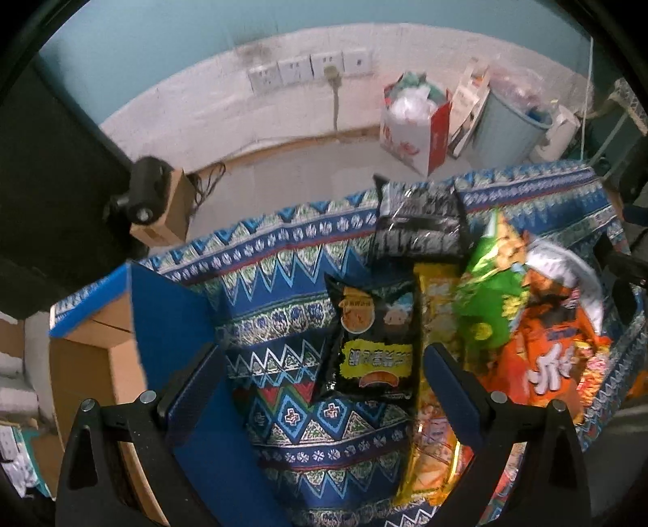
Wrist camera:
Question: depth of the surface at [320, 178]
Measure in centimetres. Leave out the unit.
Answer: 73.2

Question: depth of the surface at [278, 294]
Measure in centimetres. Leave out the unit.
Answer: 22.5

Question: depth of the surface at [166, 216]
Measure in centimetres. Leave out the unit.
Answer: 64.0

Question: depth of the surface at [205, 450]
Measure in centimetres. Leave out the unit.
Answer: 13.0

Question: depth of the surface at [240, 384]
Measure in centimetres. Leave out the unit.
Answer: 21.7

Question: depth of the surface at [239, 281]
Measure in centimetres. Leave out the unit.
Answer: 24.6

